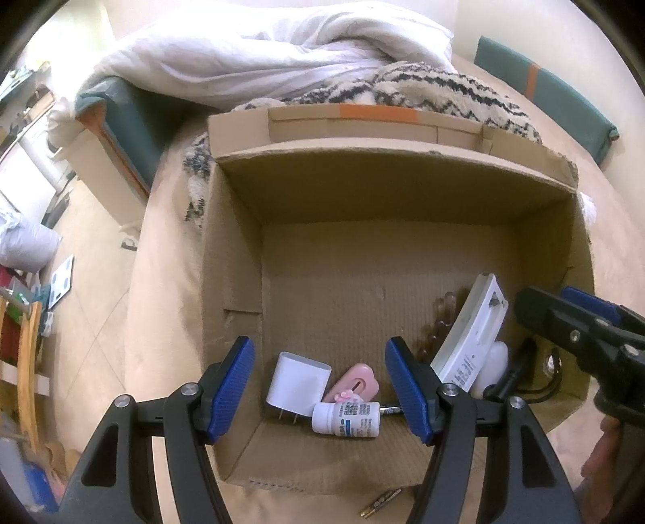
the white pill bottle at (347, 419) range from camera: 149 mm
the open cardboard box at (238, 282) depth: 157 mm
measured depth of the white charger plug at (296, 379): 174 mm
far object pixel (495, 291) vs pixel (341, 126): pixel (341, 126)
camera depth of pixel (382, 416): 184 mm
